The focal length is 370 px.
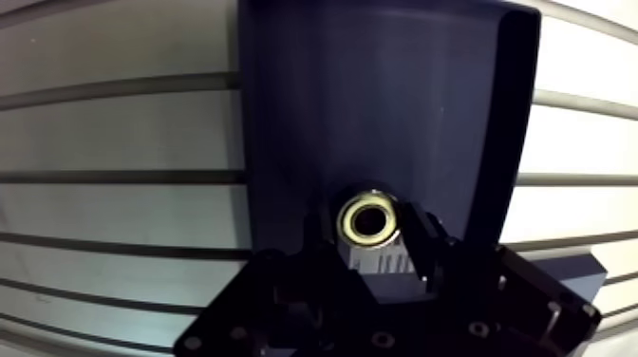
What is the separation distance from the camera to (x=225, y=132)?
6.84 inches

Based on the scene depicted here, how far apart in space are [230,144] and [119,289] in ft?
0.45

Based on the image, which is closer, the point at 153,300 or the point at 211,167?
the point at 211,167

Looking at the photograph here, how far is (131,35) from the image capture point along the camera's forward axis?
0.495 ft

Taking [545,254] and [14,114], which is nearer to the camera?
[14,114]

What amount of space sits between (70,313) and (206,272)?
141 millimetres

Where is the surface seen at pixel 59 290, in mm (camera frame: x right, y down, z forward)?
(-191, 84, 226)

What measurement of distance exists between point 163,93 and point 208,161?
0.04 metres

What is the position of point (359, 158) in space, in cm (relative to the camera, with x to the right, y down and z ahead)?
(2.6, -1.2, 17.4)

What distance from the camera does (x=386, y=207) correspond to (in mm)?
175

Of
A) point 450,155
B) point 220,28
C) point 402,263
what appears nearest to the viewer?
point 220,28

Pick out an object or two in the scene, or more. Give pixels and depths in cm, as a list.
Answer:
- dark tray (380, 96): 16.1 cm
- bearing (368, 219): 18.1 cm

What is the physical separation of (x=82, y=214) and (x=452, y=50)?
225mm

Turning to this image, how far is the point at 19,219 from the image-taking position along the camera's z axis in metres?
0.20

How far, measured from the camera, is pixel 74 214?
0.19 meters

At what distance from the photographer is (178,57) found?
157 millimetres

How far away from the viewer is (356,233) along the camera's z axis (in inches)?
7.05

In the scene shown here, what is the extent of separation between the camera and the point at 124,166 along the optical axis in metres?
0.18
